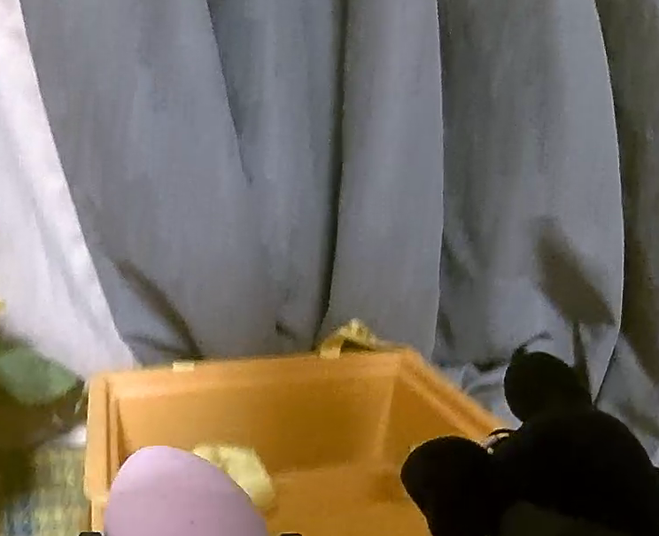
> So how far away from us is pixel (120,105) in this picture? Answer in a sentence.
Pixel (120,105) sits about 39.3 centimetres away.
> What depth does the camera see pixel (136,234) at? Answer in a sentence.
It's about 43.8 centimetres away.
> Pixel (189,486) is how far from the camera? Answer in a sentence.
That's 10.8 centimetres.
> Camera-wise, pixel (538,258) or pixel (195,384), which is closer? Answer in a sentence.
That's pixel (195,384).
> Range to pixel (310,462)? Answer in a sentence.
Pixel (310,462) sits about 48.9 centimetres away.
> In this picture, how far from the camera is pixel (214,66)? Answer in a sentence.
The depth is 39.6 centimetres.
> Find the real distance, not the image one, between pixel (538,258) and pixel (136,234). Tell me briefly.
approx 38.8 centimetres
